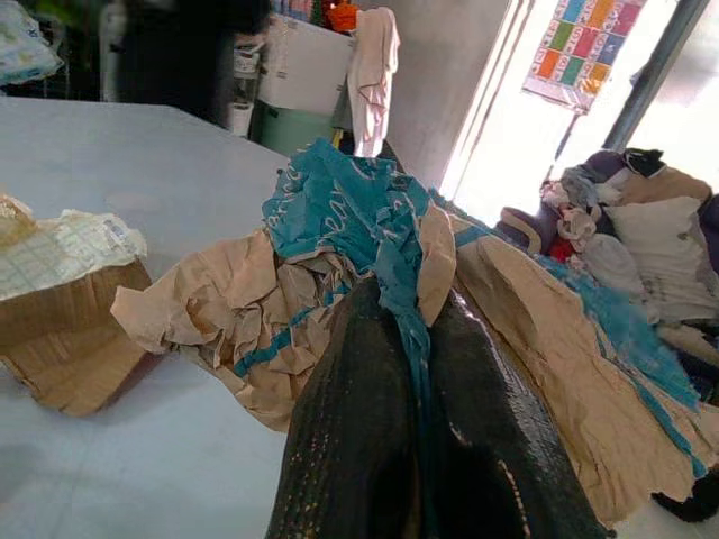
What distance separates the surface at (67, 299) from the camera?
Answer:
About 27.2 centimetres.
Measure the surface at (67, 299) to the surface at (647, 445), straight line.
Answer:
About 29.4 centimetres.
Could you tell me how far apart the surface at (334, 295) and the surface at (348, 227) really are?
Answer:
About 1.8 centimetres.
